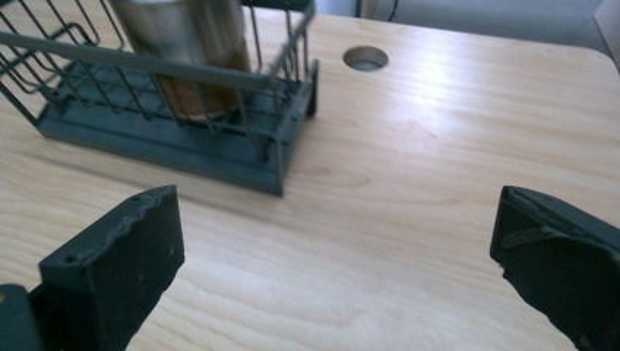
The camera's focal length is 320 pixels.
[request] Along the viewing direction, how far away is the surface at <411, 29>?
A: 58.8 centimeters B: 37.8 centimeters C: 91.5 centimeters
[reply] B
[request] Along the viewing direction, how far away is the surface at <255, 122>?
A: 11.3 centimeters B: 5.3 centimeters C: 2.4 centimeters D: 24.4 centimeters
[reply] D
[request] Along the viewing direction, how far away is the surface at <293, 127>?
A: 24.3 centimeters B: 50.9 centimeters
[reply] A
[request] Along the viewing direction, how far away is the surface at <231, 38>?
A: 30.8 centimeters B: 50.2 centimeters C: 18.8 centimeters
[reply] C
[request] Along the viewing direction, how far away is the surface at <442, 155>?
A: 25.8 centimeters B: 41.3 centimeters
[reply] A
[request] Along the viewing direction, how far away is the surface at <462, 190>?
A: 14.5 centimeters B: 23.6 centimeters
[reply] B
